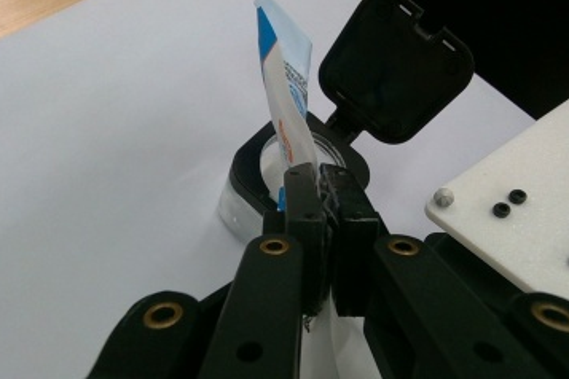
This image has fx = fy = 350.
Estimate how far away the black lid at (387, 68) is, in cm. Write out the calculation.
Real span ~ 7.4 cm
Endpoints: (341, 31), (440, 111)
Apparent span = sqrt((440 - 341)**2 + (111 - 31)**2) = 127 px
Depth = focal length * real span / apparent span = 350 * 7.4 / 127 = 20.4 cm
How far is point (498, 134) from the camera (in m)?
0.40
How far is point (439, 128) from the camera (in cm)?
37.7
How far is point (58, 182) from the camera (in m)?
0.25
